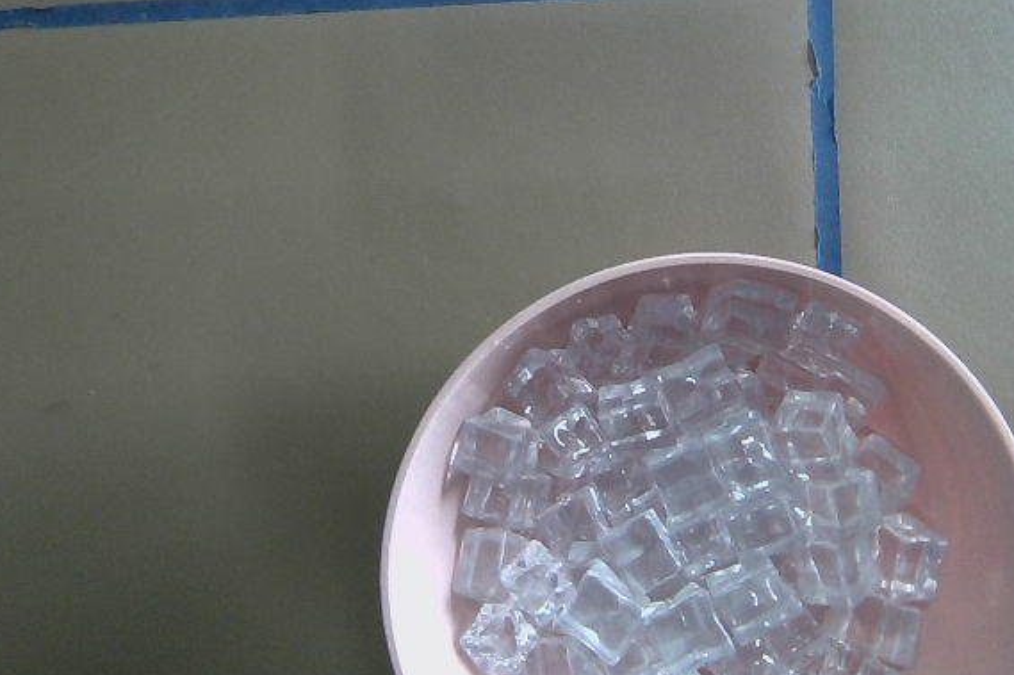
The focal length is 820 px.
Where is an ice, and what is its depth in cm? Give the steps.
Location: (603, 617)
Endpoints: (584, 643), (623, 584)
Size in pixels = √((623 − 584)² + (643 − 584)²) = 71 px
Real size ≈ 2.5 cm
Distance from the camera = focal length × real size ÷ size in pixels = 820 × 2.5 ÷ 71 = 28.9 cm
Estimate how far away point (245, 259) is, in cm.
36.0
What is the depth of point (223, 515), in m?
0.361
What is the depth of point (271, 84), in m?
0.359
